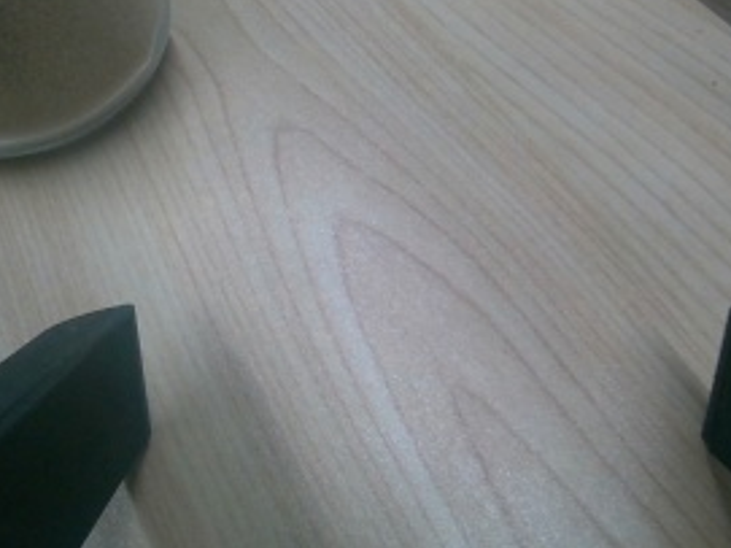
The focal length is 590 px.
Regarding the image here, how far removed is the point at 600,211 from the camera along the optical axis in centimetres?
9.8

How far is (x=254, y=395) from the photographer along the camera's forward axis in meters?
0.08

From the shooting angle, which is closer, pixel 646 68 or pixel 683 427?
pixel 683 427

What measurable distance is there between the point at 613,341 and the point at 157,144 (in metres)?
0.08

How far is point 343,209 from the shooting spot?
99mm

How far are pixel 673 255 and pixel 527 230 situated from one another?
0.076 feet

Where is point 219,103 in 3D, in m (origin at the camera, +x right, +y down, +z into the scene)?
(-0.028, -0.032, 0.113)

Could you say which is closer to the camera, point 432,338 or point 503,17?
point 432,338

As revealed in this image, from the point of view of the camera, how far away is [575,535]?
0.07m

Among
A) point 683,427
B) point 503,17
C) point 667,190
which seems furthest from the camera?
point 503,17

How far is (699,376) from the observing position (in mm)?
83

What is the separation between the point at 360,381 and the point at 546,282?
3.3 centimetres

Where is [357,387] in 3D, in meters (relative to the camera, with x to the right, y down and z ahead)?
(-0.001, 0.016, 0.083)

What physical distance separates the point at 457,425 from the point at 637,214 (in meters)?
0.05

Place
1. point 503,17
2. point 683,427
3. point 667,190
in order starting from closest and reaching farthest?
1. point 683,427
2. point 667,190
3. point 503,17

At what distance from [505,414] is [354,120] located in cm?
6.0

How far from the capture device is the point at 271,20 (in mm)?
126

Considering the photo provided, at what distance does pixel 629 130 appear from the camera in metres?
0.11

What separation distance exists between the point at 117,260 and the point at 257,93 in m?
0.04

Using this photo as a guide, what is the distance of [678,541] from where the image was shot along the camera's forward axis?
0.236 ft

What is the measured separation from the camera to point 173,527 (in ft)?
0.24

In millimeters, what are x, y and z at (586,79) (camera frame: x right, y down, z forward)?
(43, -38, 114)

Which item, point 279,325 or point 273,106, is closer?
point 279,325
